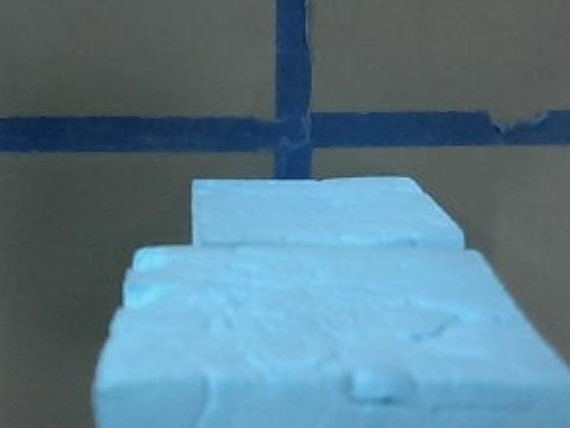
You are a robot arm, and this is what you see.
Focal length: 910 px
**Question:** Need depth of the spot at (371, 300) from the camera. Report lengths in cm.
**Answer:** Looks like 13.6 cm.

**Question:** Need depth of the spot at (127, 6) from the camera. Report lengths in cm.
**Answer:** Looks like 23.7 cm.

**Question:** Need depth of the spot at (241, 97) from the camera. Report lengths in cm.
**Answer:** Looks like 24.6 cm.

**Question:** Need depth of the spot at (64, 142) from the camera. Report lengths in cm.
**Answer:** Looks like 24.5 cm.

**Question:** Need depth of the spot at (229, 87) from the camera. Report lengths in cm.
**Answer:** Looks like 24.5 cm.

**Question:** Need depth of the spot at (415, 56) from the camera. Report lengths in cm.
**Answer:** Looks like 24.7 cm.

